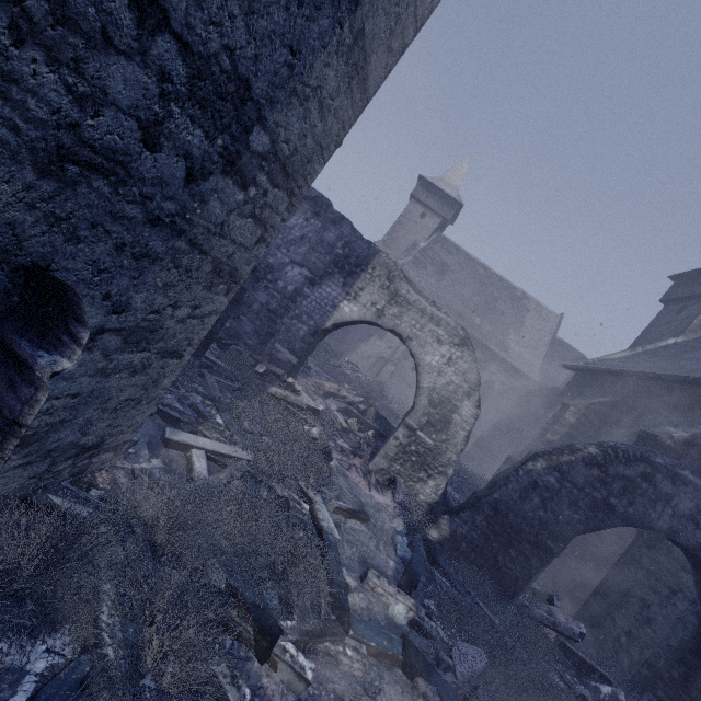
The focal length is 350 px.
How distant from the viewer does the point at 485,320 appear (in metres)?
26.6

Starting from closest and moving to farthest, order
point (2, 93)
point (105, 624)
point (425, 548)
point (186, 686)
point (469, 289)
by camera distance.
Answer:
point (2, 93)
point (105, 624)
point (186, 686)
point (425, 548)
point (469, 289)

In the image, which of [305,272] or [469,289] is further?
[469,289]

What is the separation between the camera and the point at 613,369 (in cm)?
1325

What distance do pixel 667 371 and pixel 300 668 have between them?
47.3ft

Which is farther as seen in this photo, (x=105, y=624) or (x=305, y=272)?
(x=305, y=272)

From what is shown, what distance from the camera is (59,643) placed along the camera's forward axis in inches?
81.0

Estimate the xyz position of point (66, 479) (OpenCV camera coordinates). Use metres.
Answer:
(-2.27, 1.03, 2.80)

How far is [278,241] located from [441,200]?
2372 centimetres

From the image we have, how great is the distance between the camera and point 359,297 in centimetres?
837

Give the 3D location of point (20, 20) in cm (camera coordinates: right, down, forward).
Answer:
(-96, -96, 102)

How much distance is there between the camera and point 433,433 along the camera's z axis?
7.80m

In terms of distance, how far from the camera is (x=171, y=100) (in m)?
1.54

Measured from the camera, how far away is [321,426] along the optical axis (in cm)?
800

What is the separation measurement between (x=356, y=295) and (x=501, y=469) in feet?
32.0

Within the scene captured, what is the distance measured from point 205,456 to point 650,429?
35.7 ft

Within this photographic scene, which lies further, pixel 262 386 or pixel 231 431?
pixel 262 386

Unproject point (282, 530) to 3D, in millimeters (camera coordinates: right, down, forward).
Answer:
(-761, 2002, 3895)

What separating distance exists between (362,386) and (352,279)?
8889 mm

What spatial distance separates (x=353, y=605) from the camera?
3.98 meters

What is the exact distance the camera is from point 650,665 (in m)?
6.75

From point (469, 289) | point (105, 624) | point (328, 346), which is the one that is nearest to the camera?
point (105, 624)

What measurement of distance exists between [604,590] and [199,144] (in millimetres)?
11877
